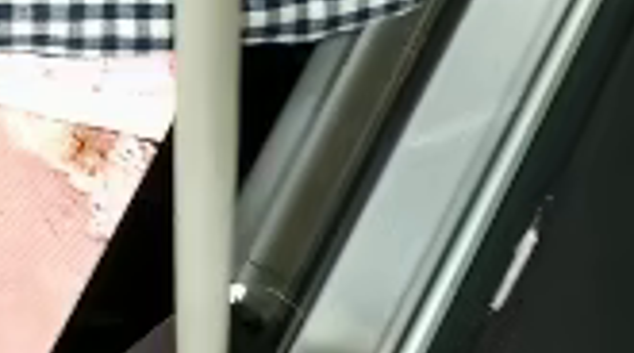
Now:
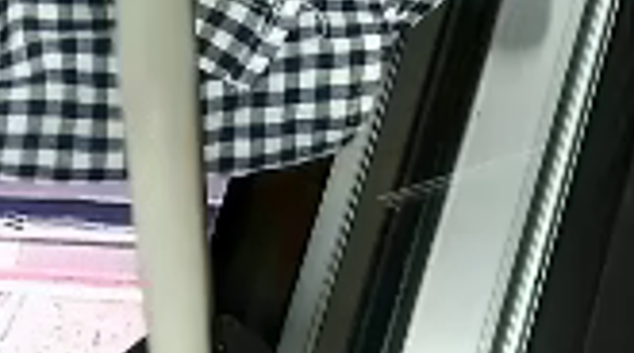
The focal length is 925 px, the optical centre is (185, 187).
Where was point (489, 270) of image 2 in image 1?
[484, 119]
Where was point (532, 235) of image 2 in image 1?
[532, 93]
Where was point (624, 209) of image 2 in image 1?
[627, 68]
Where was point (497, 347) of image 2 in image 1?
[475, 193]
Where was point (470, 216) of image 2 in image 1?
[476, 64]
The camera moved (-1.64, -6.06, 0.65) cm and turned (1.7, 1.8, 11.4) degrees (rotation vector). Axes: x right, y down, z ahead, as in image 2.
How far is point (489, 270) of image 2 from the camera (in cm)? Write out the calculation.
In image 1: (484, 119)
Lens distortion: small
Without the rotation = (484, 119) rotated by (-1.7, -1.8, -11.4) degrees = (435, 93)
Disparity in y = 93 − 270 = -177 px
Pixels from centre = 93 − 187 = -94 px
Depth = (focal length × move down − pixels from centre × move ahead) / disparity = (925 × (-6.06) − (-94) × 0.65) / (-177) = (-5605.5 − (-61.1)) / (-177) = -5544.4 / (-177) = 31.3 cm
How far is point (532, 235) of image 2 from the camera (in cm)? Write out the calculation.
In image 1: (532, 93)
Lens distortion: small
Without the rotation = (532, 93) rotated by (-1.7, -1.8, -11.4) degrees = (476, 58)
Disparity in y = 58 − 235 = -177 px
Pixels from centre = 58 − 187 = -129 px
Depth = (focal length × move down − pixels from centre × move ahead) / disparity = (925 × (-6.06) − (-129) × 0.65) / (-177) = (-5605.5 − (-83.85)) / (-177) = -5521.65 / (-177) = 31.2 cm
